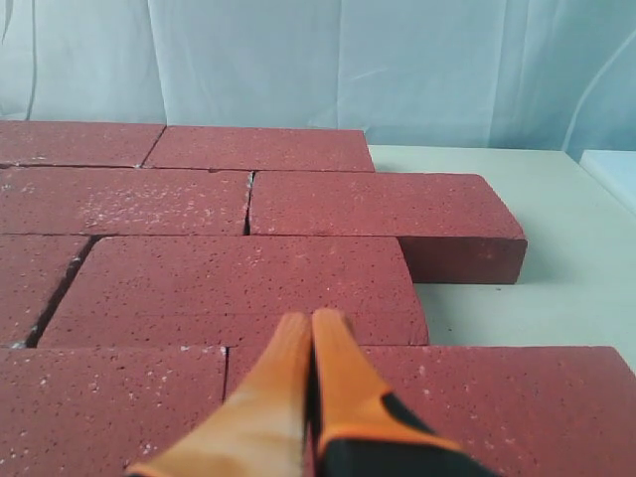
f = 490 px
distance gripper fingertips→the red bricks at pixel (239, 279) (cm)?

23.6cm

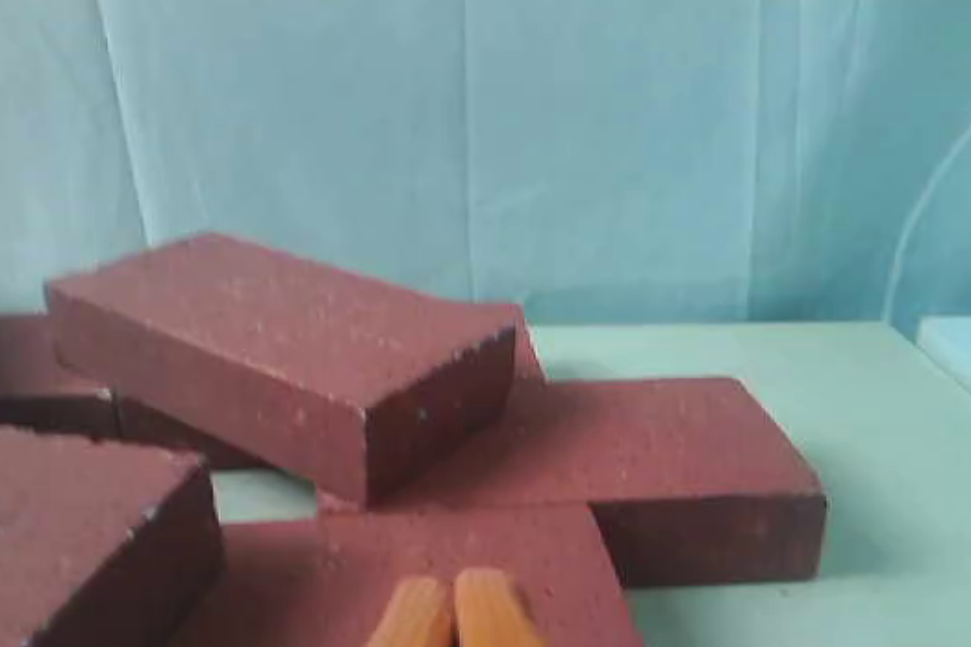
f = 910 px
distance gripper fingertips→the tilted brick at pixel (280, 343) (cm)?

32.8cm

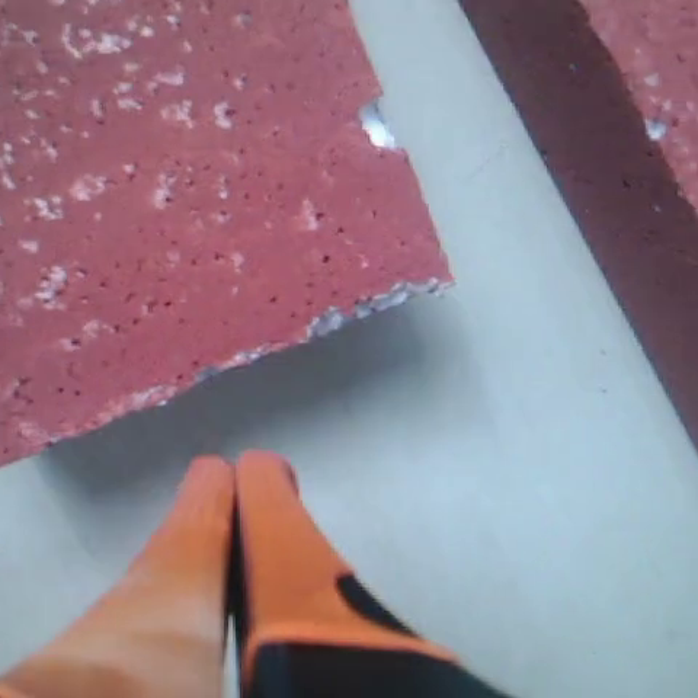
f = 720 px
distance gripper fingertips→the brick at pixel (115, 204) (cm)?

7.1cm

